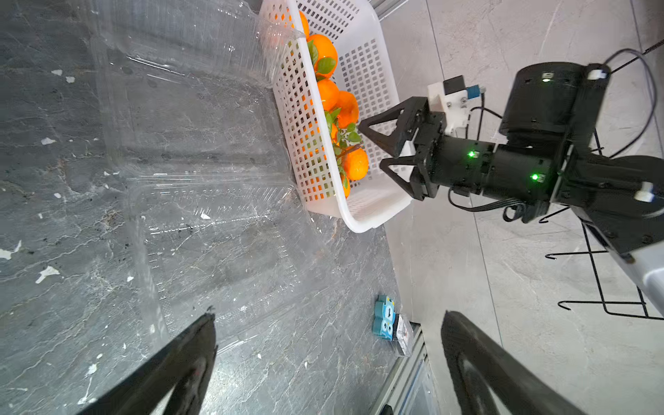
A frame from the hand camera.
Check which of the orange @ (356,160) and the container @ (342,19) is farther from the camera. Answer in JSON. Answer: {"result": "container"}
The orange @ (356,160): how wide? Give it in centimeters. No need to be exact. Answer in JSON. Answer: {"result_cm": 4}
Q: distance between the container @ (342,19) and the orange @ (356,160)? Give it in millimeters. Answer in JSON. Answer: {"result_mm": 256}
